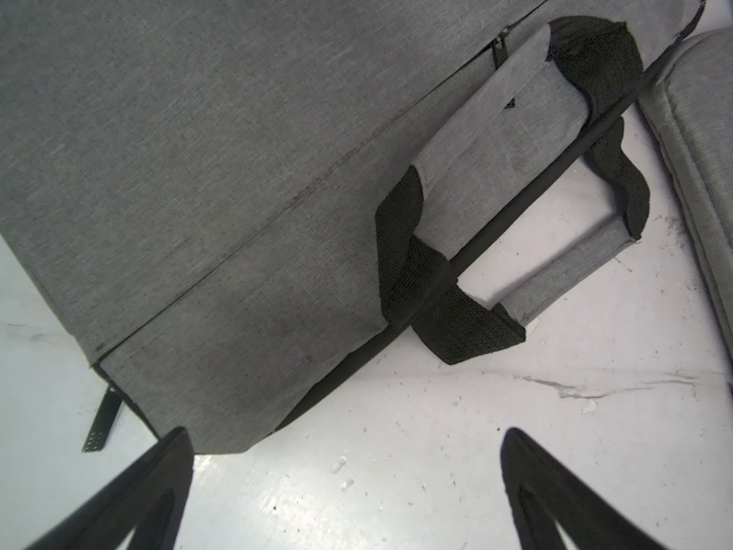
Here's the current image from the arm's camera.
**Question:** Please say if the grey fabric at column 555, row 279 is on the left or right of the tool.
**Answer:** right

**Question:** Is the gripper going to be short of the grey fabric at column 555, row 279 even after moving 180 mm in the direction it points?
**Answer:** no

